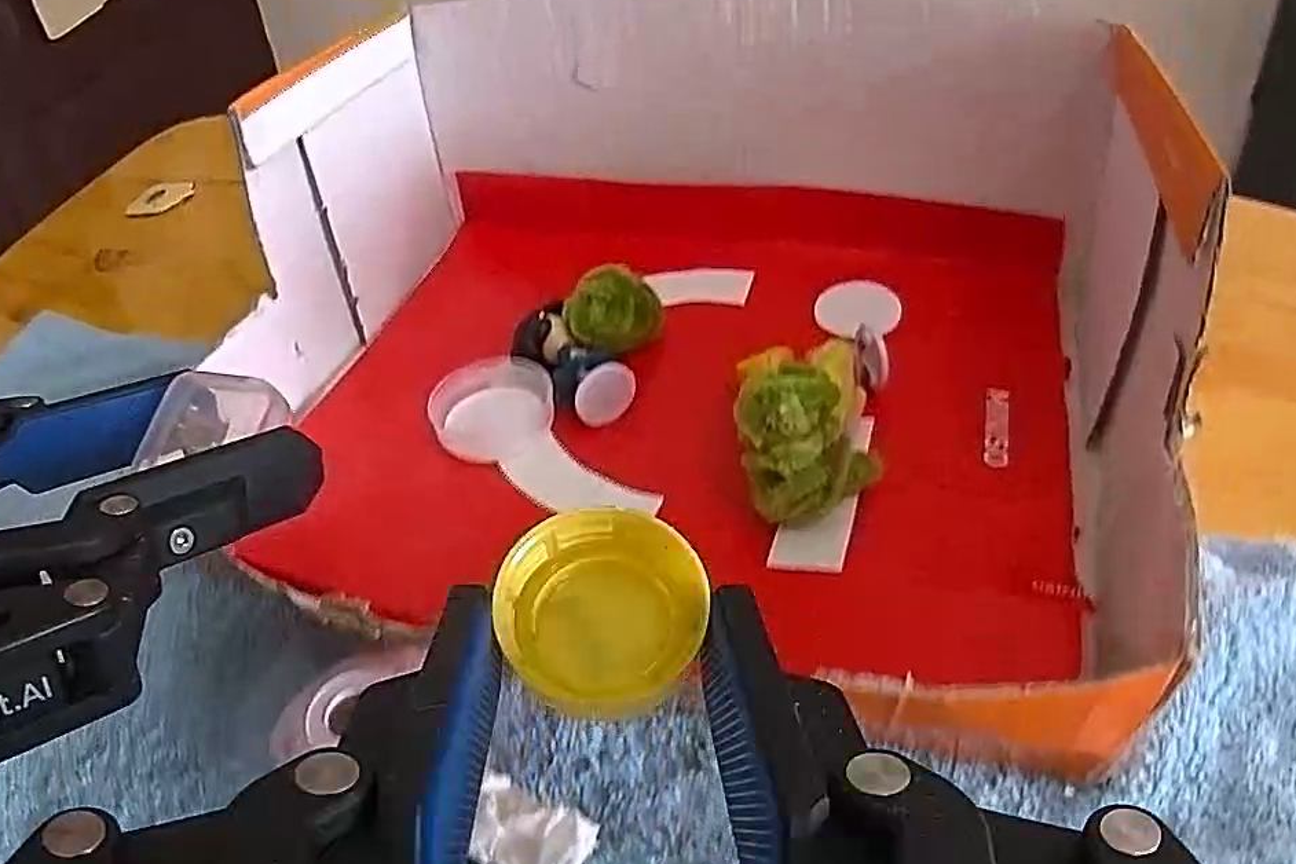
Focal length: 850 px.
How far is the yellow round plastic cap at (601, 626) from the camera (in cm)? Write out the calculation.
Physical size ~ 3.0 cm
Opposite edges: (601, 508), (601, 718)
Size in the image = 718 - 508 = 210 px
Distance = focal length * physical size / size in the image = 850 * 3.0 / 210 = 12.1 cm
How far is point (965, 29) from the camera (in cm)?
24.9
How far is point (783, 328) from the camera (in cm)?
29.7
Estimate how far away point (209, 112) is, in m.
1.478
